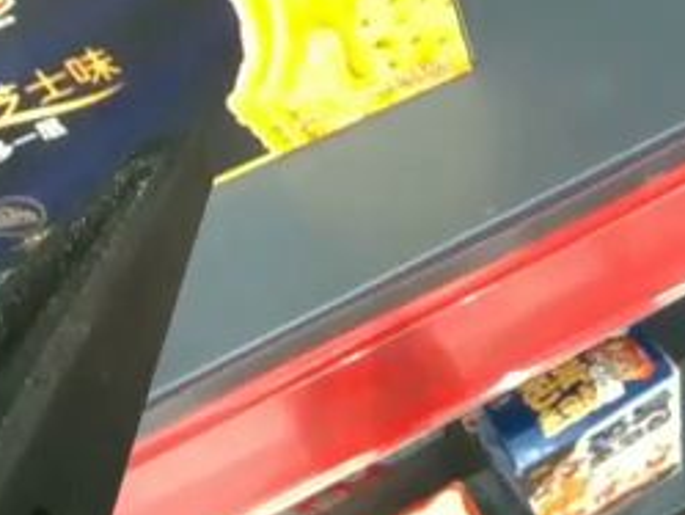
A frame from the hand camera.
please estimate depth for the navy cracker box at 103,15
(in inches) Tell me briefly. 9.3 inches or so.
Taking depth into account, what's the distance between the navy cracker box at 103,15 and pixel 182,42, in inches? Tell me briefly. That's roughly 0.9 inches.
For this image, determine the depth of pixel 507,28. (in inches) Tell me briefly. It's about 11.6 inches away.
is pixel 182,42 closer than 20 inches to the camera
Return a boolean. true
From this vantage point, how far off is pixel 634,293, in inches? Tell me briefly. Around 10.5 inches.
